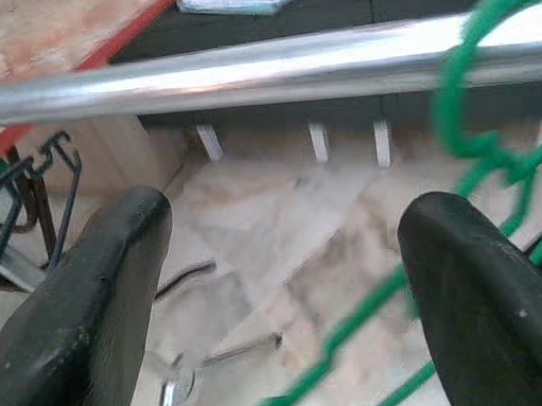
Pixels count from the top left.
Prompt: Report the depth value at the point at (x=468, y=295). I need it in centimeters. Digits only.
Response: 7.6

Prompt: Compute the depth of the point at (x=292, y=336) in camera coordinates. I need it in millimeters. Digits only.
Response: 924

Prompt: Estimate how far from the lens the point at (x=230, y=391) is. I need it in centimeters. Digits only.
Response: 86.5

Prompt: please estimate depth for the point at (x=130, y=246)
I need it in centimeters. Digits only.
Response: 7.6

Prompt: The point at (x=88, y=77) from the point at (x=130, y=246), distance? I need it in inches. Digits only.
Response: 3.3

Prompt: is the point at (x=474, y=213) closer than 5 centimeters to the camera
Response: Nope

